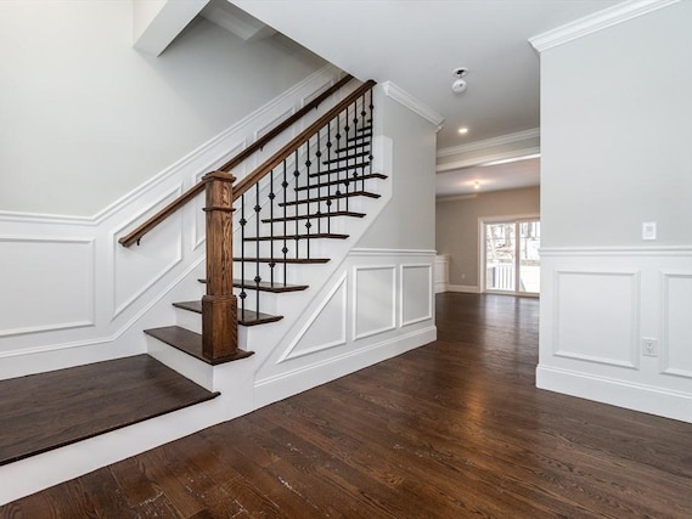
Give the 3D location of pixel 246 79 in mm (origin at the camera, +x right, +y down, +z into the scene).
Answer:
(-928, -1670, 3175)

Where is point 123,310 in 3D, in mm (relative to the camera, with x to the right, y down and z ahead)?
(-1605, 368, 2448)

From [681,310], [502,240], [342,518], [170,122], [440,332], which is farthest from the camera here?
[502,240]

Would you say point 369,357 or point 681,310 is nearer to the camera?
point 681,310

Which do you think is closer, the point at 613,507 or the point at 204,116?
the point at 613,507

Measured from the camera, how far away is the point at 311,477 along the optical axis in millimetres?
1436

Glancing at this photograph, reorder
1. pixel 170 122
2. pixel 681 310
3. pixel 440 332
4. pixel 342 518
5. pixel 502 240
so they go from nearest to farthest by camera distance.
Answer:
1. pixel 342 518
2. pixel 681 310
3. pixel 170 122
4. pixel 440 332
5. pixel 502 240

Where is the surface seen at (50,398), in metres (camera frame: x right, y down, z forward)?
(-1.55, 0.73, 1.77)

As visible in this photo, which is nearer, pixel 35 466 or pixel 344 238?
pixel 35 466

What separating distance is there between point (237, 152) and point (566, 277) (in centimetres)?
282

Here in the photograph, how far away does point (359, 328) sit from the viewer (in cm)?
277

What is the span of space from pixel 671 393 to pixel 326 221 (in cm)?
246

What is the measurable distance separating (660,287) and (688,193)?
545 mm

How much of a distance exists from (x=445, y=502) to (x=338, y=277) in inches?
61.8

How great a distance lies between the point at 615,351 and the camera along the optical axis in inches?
85.9

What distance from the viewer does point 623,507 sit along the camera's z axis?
1283mm

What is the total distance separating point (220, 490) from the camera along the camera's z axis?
4.41 ft

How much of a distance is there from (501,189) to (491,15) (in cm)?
670

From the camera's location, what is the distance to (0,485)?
1241mm

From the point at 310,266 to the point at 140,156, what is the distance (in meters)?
1.54

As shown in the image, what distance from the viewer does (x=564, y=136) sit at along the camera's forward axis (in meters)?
2.36

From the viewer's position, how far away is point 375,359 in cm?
289

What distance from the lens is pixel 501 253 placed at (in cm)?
875
